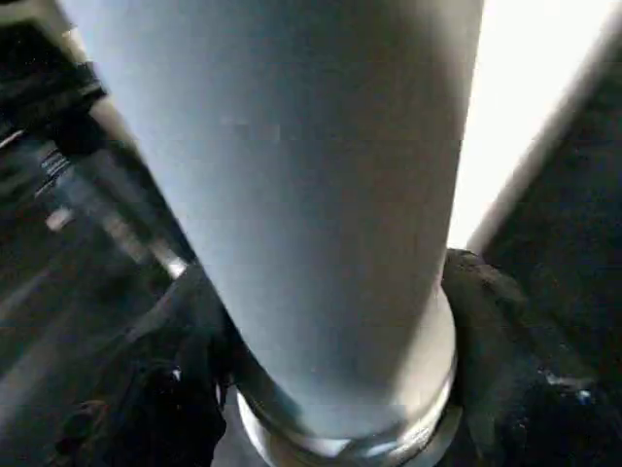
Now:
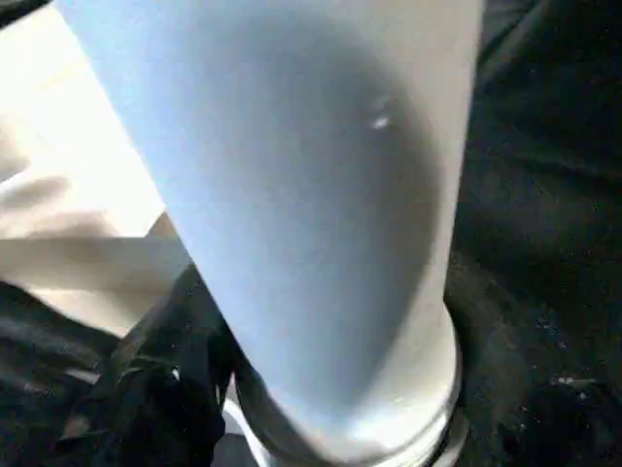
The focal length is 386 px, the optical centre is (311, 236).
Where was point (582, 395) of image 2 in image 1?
on the gripper
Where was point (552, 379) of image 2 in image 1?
on the gripper
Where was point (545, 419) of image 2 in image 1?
on the gripper
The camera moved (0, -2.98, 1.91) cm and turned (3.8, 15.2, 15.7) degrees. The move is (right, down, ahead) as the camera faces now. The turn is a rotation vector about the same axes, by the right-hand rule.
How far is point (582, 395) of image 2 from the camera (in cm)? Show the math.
Same point in image 1: it moves with the camera, so can't triangulate
Estimated depth ≈ 5.9 cm
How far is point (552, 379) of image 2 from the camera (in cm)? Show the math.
Same point in image 1: it moves with the camera, so can't triangulate
Estimated depth ≈ 6.2 cm
